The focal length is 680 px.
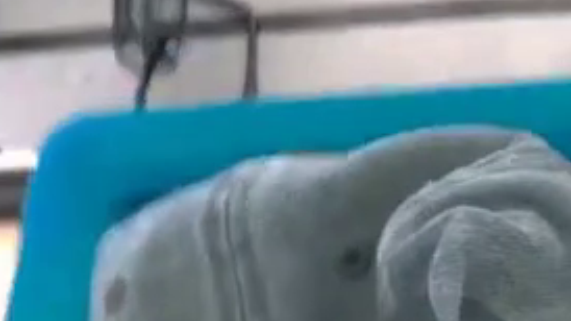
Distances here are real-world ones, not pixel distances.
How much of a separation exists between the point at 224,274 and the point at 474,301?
0.056 m

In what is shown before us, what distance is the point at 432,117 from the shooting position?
0.268 meters

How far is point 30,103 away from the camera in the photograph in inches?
59.66

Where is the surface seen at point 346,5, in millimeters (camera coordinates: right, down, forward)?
(151, -367, 1635)

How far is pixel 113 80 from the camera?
1.525 metres

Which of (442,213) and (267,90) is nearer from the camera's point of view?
(442,213)

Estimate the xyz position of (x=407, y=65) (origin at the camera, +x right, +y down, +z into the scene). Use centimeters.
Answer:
(27.3, -20.9, 149.6)

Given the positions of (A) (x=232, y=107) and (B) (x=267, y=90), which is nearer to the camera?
(A) (x=232, y=107)

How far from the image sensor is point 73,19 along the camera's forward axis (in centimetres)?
165.4

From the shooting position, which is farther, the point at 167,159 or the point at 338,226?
the point at 167,159

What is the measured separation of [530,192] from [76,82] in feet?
4.956

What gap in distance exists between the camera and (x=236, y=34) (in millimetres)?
1595

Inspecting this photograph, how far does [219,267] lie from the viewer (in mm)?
139

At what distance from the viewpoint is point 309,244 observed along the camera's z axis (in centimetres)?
13.4

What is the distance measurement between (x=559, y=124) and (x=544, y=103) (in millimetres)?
12

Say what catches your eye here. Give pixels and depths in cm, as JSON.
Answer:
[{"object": "blue bin", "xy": [48, 209], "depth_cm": 25.0}, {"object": "grey hat", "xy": [551, 284], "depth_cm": 10.8}]

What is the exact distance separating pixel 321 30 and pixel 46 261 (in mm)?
1400

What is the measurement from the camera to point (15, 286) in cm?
22.8
